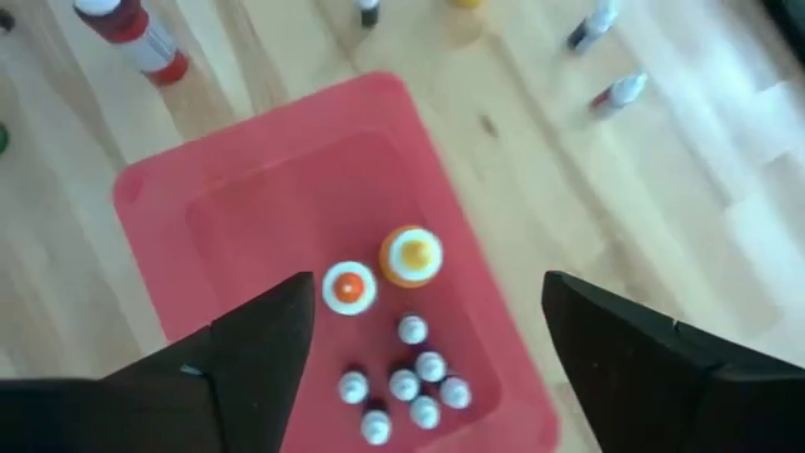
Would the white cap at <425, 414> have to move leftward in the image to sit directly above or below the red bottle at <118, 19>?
Yes

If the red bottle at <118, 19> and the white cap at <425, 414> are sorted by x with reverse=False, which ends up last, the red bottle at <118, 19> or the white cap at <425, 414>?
The white cap

